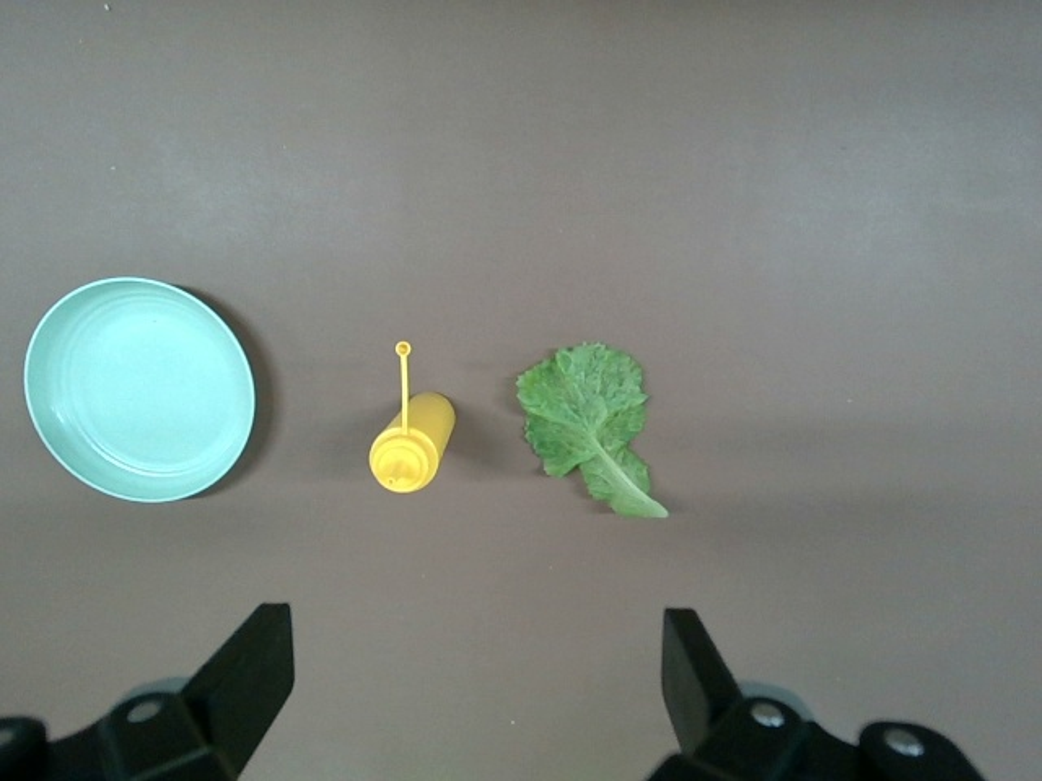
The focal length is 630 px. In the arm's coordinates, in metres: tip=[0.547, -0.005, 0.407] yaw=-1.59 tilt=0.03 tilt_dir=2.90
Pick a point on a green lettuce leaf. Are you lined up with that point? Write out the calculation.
Green lettuce leaf: at (580, 397)
Spot straight below the gripper: (511, 394)
Offset right in the image: about 0.061 m
Offset up in the image: about -0.002 m
Image right, in the arm's axes = (cos(yaw), sin(yaw)) = (cos(-1.59), sin(-1.59)) = (-0.019, -1.000)
Image up, in the arm's axes = (-sin(yaw), cos(yaw)) = (1.000, -0.019)
Move = offset right * image right + offset up * image up = 0.061 * (-0.019, -1.000) + (-0.002) * (1.000, -0.019) = (-0.003, -0.061) m
Goal = tip + move = (0.547, -0.005) + (-0.003, -0.061) = (0.544, -0.066) m
Length of the move = sqrt((-0.003)^2 + (-0.061)^2) = 0.061 m
Lined up (within 0.02 m)? 0.061 >= 0.02, so no
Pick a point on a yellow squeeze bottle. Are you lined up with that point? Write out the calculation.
Yellow squeeze bottle: at (407, 451)
Spot straight below the gripper: (511, 394)
Offset right in the image: about -0.066 m
Offset up in the image: about -0.016 m
Image right, in the arm's axes = (cos(yaw), sin(yaw)) = (cos(-1.59), sin(-1.59)) = (-0.019, -1.000)
Image up, in the arm's axes = (-sin(yaw), cos(yaw)) = (1.000, -0.019)
Move = offset right * image right + offset up * image up = -0.066 * (-0.019, -1.000) + (-0.016) * (1.000, -0.019) = (-0.015, 0.066) m
Goal = tip + move = (0.547, -0.005) + (-0.015, 0.066) = (0.532, 0.061) m
Length of the move = sqrt((-0.015)^2 + 0.066^2) = 0.068 m
Lined up (within 0.02 m)? 0.068 >= 0.02, so no
